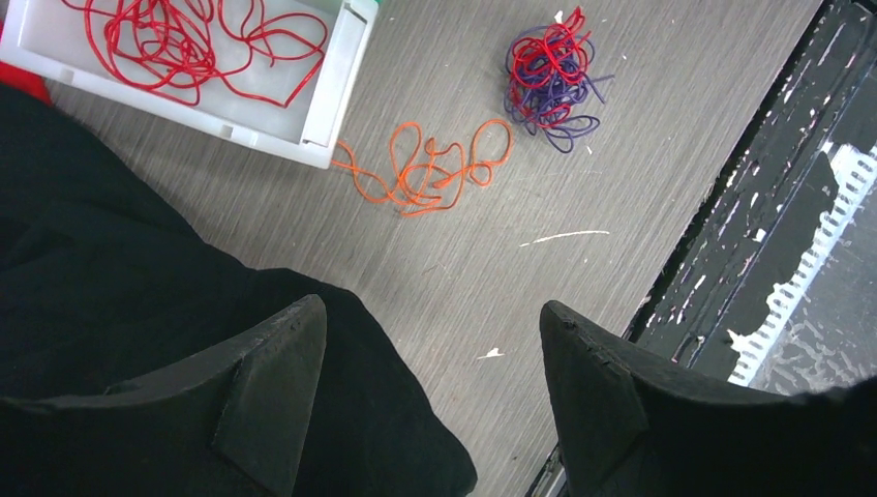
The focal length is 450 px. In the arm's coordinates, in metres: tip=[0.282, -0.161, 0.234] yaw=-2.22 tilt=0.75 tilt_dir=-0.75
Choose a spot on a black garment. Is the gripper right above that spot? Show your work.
Black garment: pixel (126, 295)
Going straight down, the gripper lands at: (408, 239)
Gap right in the picture ≈ -0.161 m
Gap up in the picture ≈ -0.019 m
Picture right, in the arm's axes = (cos(yaw), sin(yaw)) = (cos(-2.22), sin(-2.22)) = (-0.605, -0.797)
Picture up, in the arm's axes = (-sin(yaw), cos(yaw)) = (0.797, -0.605)
Move = gap right * picture right + gap up * picture up = -0.161 * (-0.605, -0.797) + (-0.019) * (0.797, -0.605) = (0.082, 0.140) m
Target = tip + move = (0.282, -0.161) + (0.082, 0.140) = (0.364, -0.021) m
Distance to move = sqrt(0.082^2 + 0.140^2) = 0.162 m
Lined up (within 0.02 m)? 0.162 >= 0.02, so no
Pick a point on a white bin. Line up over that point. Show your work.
White bin: pixel (43, 46)
Going straight down, the gripper lands at: (408, 239)
Gap right in the picture ≈ -0.212 m
Gap up in the picture ≈ 0.122 m
Picture right, in the arm's axes = (cos(yaw), sin(yaw)) = (cos(-2.22), sin(-2.22)) = (-0.605, -0.797)
Picture up, in the arm's axes = (-sin(yaw), cos(yaw)) = (0.797, -0.605)
Move = gap right * picture right + gap up * picture up = -0.212 * (-0.605, -0.797) + 0.122 * (0.797, -0.605) = (0.225, 0.095) m
Target = tip + move = (0.282, -0.161) + (0.225, 0.095) = (0.507, -0.066) m
Distance to move = sqrt(0.225^2 + 0.095^2) = 0.244 m
Already lined up (within 0.02 m)? 0.244 >= 0.02, so no
